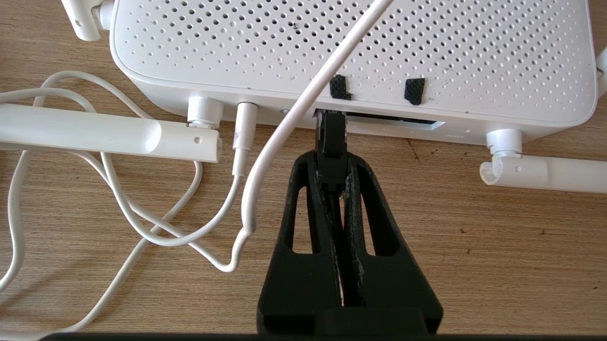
[request] Could you estimate how much farther the surface at (563,204) is from the camera than the surface at (360,103)?
[reply] Around 1.7 inches
[request] Could you estimate how much farther the surface at (277,166) is from the camera than the surface at (286,97)?
[reply] Around 1.2 inches
[request] How far away does the surface at (541,31) sit from the point where this was shot?
[reply] Around 5.5 inches
[request] distance camera the surface at (208,111)
[reply] Around 5.0 inches
[request] Checking: how far is the surface at (99,212) from my camera right now?
[reply] Around 5.7 inches
[request] Length of the straight line joining the surface at (541,31) and the surface at (99,212)?
[reply] Around 8.7 inches
[request] Work out how far the surface at (208,111) is from the surface at (277,166).
[reply] Around 1.7 inches
[request] Length of the straight line joining the surface at (563,204) and the surface at (286,97)?
[reply] Around 6.5 inches
